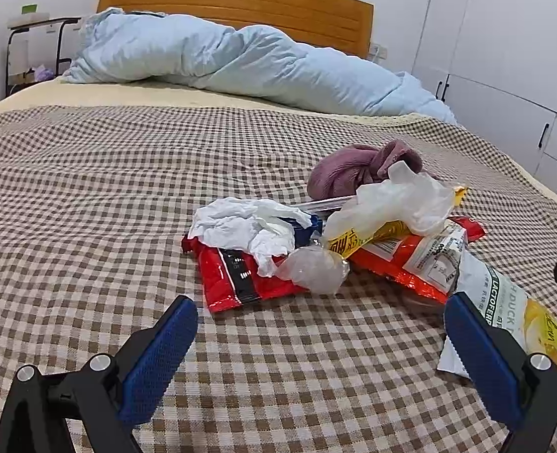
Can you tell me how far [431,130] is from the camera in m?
0.785

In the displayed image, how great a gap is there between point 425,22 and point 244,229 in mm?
2372

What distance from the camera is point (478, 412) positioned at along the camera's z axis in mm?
137

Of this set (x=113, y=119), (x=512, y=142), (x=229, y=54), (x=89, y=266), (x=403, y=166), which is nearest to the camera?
(x=89, y=266)

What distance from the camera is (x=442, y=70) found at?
5.316 ft

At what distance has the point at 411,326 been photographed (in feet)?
0.665

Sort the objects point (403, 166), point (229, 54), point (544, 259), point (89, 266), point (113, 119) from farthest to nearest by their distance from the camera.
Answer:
point (229, 54)
point (113, 119)
point (544, 259)
point (403, 166)
point (89, 266)

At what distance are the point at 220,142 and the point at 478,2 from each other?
1873 mm

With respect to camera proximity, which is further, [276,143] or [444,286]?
[276,143]

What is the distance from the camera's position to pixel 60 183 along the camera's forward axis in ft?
0.993

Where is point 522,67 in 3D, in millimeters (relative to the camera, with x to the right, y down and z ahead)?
(1171, -781, 1007)

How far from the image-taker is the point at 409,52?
6.089 feet

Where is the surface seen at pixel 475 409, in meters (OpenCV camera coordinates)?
(0.117, 0.118, 0.139)

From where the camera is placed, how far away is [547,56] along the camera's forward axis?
0.838 metres

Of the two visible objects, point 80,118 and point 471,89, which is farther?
point 471,89

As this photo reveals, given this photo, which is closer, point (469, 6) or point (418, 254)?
point (418, 254)

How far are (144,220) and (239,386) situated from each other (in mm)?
187

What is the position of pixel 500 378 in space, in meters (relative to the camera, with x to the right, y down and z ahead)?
(0.059, 0.043, 0.061)

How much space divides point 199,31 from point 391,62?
157.8 cm

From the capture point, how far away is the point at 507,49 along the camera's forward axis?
42.42 inches

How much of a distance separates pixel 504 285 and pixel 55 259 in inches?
13.94

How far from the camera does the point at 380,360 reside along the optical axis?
17.4cm

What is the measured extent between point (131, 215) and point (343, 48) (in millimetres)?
1927
